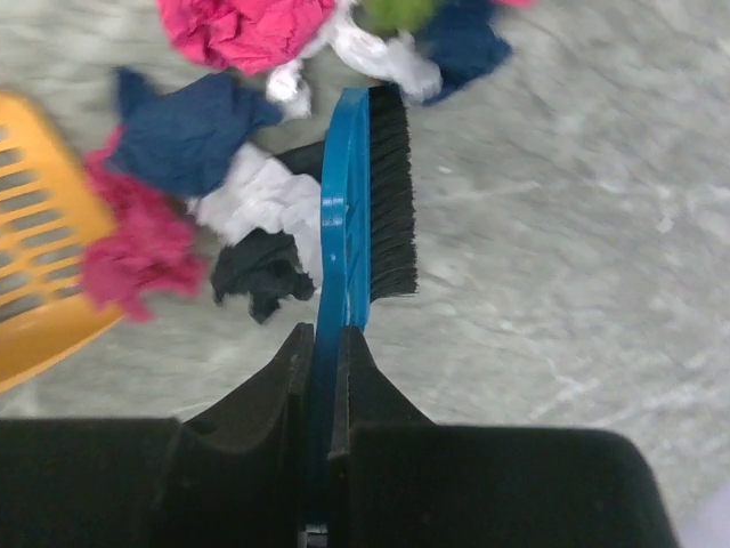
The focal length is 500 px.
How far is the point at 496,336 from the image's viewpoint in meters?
0.276

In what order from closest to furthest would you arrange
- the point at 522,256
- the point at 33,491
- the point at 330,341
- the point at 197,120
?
the point at 33,491, the point at 330,341, the point at 197,120, the point at 522,256

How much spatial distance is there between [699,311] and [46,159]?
34.8cm

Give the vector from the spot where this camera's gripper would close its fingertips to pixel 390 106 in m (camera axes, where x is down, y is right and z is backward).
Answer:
(-0.081, 0.021, -0.038)

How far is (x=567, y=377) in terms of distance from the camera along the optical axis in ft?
1.007

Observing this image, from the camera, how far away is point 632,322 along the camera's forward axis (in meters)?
0.293

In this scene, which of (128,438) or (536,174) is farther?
(536,174)

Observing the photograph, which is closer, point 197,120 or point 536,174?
point 197,120

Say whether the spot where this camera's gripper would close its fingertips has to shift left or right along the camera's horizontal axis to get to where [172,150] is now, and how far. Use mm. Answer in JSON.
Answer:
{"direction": "left", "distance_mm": 59}

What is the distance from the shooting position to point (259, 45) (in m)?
0.170

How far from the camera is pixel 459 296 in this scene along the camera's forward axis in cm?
25.6

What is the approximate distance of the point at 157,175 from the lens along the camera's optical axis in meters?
0.180

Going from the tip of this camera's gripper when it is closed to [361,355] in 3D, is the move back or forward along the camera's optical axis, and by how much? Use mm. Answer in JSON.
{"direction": "back", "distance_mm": 36}

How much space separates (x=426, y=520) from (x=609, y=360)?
315 mm

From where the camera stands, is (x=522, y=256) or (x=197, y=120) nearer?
(x=197, y=120)

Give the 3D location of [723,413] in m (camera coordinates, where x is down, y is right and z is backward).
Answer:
(0.101, 0.260, -0.365)

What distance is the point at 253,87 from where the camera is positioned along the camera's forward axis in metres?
0.183

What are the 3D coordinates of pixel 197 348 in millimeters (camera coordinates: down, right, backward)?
(37, -82, -239)

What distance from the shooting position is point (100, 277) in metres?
0.190

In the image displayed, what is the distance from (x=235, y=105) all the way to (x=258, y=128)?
1.3 centimetres

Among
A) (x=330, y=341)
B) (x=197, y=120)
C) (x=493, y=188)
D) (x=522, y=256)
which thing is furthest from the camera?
(x=522, y=256)

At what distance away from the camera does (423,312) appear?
0.256 m

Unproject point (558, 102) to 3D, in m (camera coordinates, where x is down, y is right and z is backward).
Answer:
(-0.073, 0.082, -0.213)

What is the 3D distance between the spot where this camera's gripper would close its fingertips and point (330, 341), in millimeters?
30

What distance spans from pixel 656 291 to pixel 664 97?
0.113 metres

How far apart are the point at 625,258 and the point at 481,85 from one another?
131 mm

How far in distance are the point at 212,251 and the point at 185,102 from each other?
65mm
